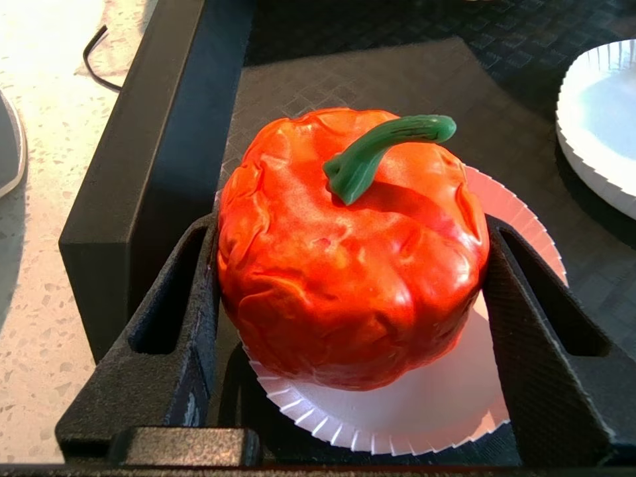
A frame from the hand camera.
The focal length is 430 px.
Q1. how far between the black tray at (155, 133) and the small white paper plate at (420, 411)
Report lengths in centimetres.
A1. 13.6cm

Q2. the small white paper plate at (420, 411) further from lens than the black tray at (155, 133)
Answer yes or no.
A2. no

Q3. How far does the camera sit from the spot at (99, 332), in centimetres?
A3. 13.8cm

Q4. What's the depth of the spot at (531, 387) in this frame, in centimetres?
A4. 8.2cm

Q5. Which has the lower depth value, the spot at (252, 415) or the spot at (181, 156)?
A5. the spot at (252, 415)

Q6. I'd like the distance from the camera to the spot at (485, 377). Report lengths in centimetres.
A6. 13.2cm

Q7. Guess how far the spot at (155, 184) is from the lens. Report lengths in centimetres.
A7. 15.3cm

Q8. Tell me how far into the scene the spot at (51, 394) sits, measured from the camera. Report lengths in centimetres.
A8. 14.8cm

